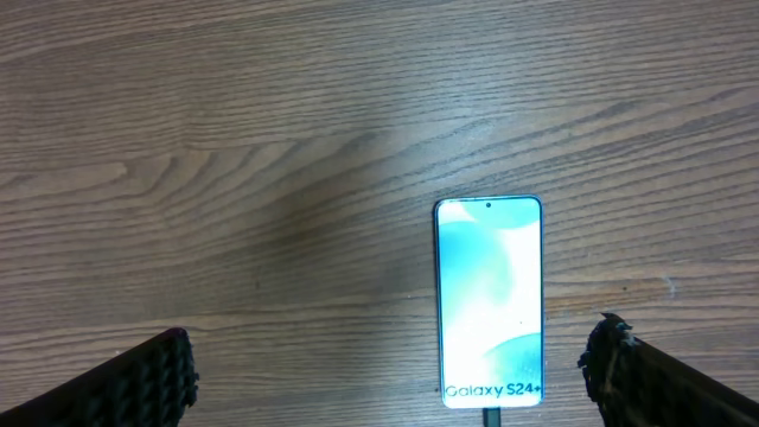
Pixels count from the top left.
From the wrist camera view, is the phone at 489,227 on the gripper's left side? Return a boolean.
Answer: false
What's the z-distance of the phone at 489,227 from the camera? Reply in plain English.
Answer: Its depth is about 272 millimetres.
